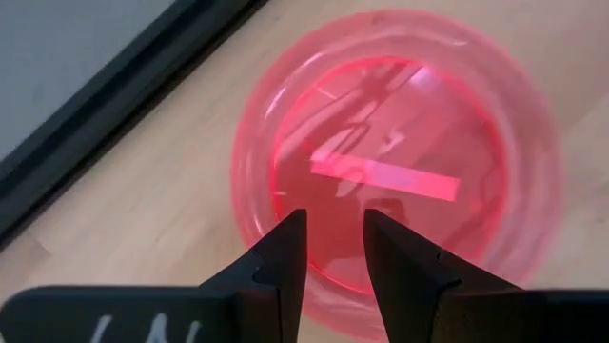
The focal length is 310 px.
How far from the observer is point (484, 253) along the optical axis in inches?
6.19

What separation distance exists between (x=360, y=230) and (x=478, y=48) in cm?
11.2

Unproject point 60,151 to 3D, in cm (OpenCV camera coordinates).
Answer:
(-11.3, -1.1, 14.0)

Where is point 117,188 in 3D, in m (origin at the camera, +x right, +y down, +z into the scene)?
(-0.095, 0.007, 0.153)

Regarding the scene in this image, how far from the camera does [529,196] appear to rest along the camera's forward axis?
6.28 inches

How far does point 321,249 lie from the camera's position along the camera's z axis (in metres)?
0.153

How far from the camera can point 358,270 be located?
0.154 m

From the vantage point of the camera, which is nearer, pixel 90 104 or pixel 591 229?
pixel 90 104

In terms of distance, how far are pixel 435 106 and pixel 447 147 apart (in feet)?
0.072

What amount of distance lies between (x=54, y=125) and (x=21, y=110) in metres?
0.025

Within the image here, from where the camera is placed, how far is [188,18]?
0.144 metres

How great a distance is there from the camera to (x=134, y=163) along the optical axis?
0.504 feet

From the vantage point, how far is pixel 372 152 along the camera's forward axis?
0.512 ft

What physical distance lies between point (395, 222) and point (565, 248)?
132 mm

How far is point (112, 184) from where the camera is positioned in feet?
0.502

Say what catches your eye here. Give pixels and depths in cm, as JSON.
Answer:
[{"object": "black frame rail", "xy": [104, 105], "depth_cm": 14.0}]

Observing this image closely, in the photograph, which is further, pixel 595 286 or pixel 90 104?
pixel 595 286
